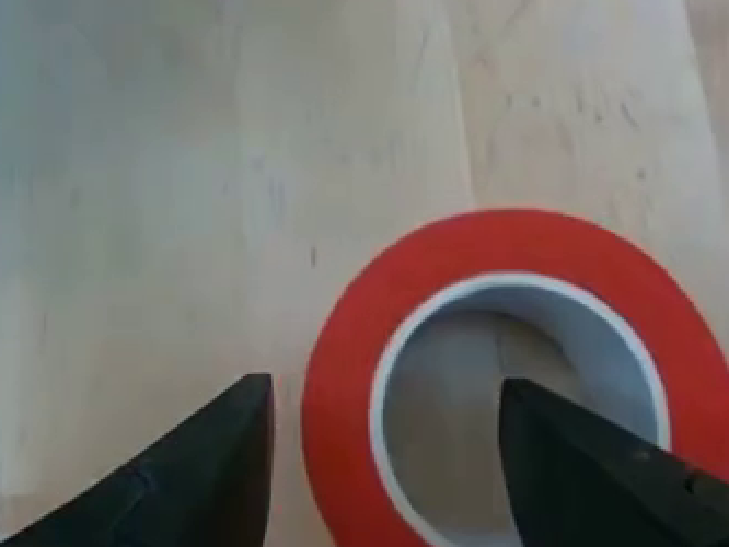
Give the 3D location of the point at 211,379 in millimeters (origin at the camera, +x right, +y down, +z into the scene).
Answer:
(-26, 18, 121)

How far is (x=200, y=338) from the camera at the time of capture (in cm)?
12.2

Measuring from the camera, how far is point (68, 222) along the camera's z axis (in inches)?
4.88

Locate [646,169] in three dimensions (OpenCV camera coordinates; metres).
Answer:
(0.052, -0.019, 0.133)

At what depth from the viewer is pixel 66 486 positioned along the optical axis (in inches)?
4.55

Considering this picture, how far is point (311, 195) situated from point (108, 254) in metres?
0.038

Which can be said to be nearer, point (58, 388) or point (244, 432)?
point (244, 432)

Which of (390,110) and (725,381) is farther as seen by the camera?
(390,110)

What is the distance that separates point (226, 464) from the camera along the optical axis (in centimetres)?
7.6

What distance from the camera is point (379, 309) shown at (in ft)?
0.347

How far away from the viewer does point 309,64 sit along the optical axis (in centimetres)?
13.3

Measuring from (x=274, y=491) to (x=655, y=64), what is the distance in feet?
0.345

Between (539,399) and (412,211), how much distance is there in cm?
4.5

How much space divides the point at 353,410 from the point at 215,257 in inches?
1.63

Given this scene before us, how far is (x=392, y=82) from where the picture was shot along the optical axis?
133mm

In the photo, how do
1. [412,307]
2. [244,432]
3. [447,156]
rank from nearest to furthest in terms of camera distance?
[244,432] → [412,307] → [447,156]

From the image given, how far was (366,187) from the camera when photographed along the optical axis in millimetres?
129

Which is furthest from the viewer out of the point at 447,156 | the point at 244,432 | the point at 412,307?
the point at 447,156

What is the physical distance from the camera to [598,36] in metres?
0.138

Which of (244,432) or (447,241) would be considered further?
(447,241)

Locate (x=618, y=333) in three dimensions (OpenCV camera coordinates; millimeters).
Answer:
(37, 9, 105)

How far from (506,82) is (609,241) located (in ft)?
0.139
